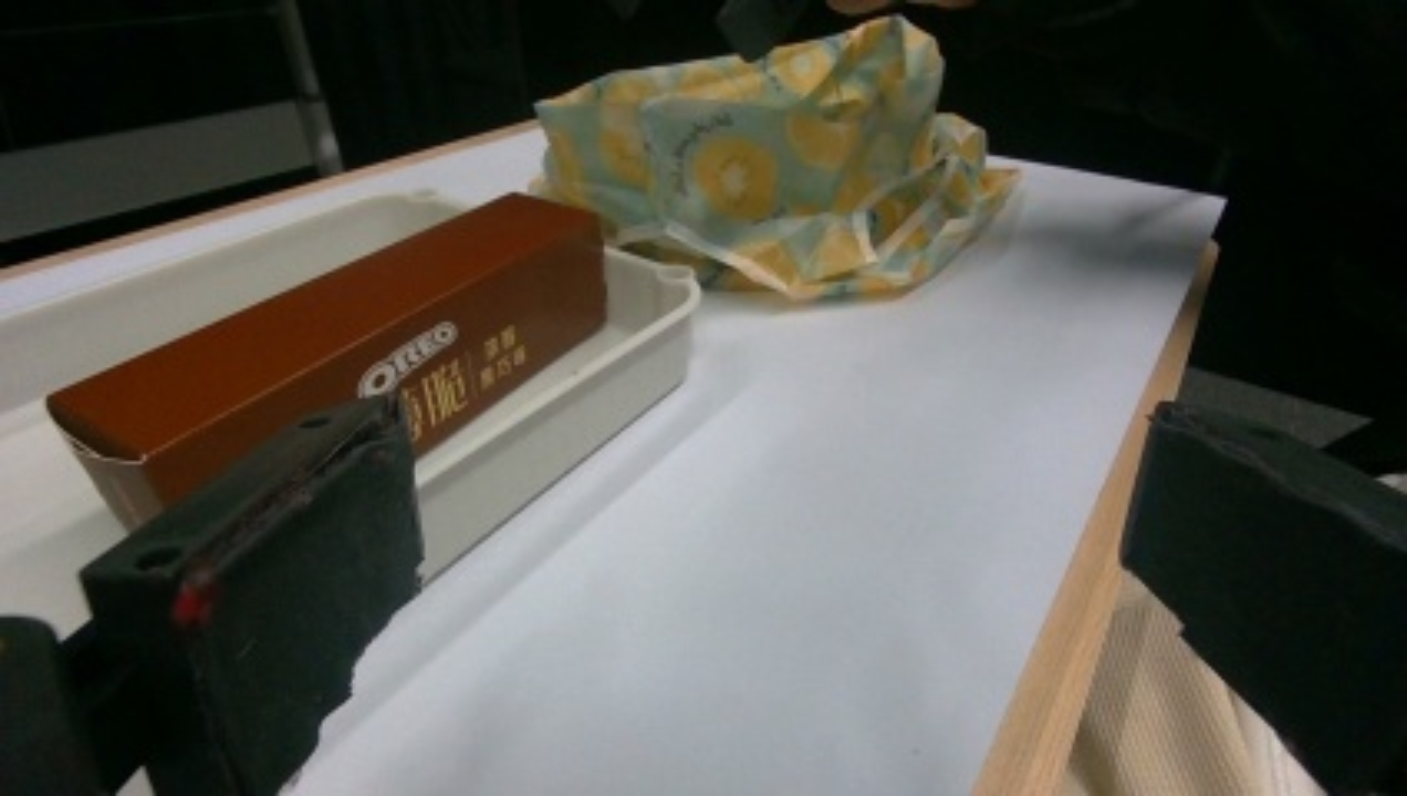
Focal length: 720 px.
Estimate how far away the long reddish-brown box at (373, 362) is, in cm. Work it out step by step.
Physical size ≈ 18.7 cm
Endpoints: (98, 483), (603, 262)
Size in pixels = √((603 - 98)² + (483 - 262)²) = 551 px
Depth = focal length · physical size / size in pixels = 720 · 18.7 / 551 = 24.4 cm
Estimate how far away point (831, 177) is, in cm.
36.5
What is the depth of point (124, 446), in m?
0.180
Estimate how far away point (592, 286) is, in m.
0.313
